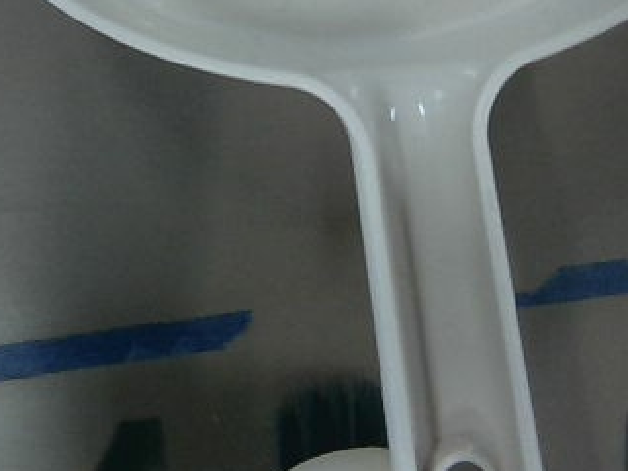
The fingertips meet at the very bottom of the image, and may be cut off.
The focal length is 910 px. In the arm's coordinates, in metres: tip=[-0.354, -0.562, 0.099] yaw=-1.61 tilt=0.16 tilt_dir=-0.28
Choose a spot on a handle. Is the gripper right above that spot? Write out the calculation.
Handle: pixel (441, 286)
Where the gripper would land: (377, 402)
Error right in the image: about 0.015 m
Error up in the image: about 0.024 m
Image right, in the arm's axes = (cos(yaw), sin(yaw)) = (cos(-1.61), sin(-1.61)) = (-0.039, -0.999)
Image up, in the arm's axes = (-sin(yaw), cos(yaw)) = (0.999, -0.039)
Move = error right * image right + error up * image up = 0.015 * (-0.039, -0.999) + 0.024 * (0.999, -0.039) = (0.023, -0.016) m
Goal = tip + move = (-0.354, -0.562) + (0.023, -0.016) = (-0.331, -0.578) m
Length of the move = sqrt(0.023^2 + (-0.016)^2) = 0.028 m
Lined up (within 0.02 m)? 0.028 >= 0.02, so no
